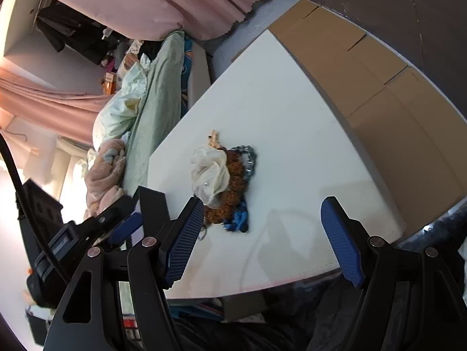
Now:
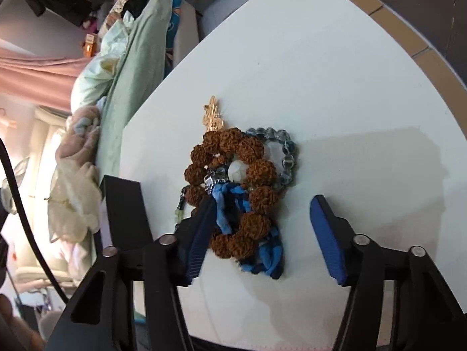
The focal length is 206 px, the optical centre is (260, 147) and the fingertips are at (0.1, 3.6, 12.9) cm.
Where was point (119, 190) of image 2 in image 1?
[149, 199]
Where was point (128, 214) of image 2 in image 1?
[155, 215]
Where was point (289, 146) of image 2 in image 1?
[251, 154]
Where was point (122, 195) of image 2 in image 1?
[151, 202]
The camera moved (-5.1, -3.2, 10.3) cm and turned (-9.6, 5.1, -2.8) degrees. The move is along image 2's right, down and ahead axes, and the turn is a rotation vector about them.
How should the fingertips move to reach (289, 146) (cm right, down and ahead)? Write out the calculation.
In image 1: (251, 154)
Lens distortion: small
Corrected for the turn = (251, 154) rotated by (9.6, -5.1, 2.8) degrees = (233, 118)
Disparity in x = 233 - 289 = -56 px
Pixels from centre = 233 - 260 = -27 px
Depth = (focal length · move right - pixels from centre · move ahead) / disparity = (206 · (-5.1) - (-27) · 10.3) / (-56) = (-1050.6 - (-278.1)) / (-56) = -772.5 / (-56) = 13.8 cm
Right of the camera = (x - centre x) · depth / focal length = (289 - 260) · 13.8 / 206 = 1.9 cm
Down from the camera = (y - centre y) · depth / focal length = (146 - 147) · 13.8 / 206 = -0.1 cm
From the fingertips = (right, down, depth) - fingertips = (1.9, -0.1, 13.8) - (0.1, 3.6, 12.9) = (1.8, -3.7, 0.9) cm
Between the fingers? no
